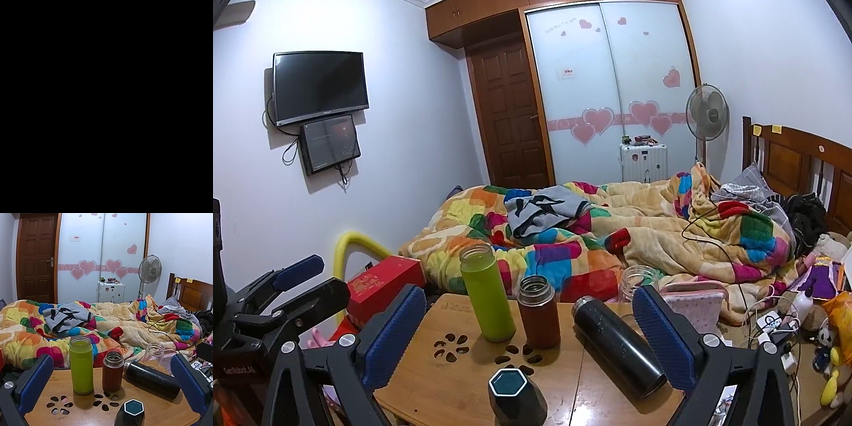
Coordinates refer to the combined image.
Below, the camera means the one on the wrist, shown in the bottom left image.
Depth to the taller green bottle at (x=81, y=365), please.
33.0 centimetres.
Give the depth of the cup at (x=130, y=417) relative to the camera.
23.3 centimetres.
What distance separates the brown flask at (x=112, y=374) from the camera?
36.3 centimetres.
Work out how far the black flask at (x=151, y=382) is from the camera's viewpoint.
38.6 centimetres.
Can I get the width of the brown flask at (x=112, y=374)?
5.5 centimetres.
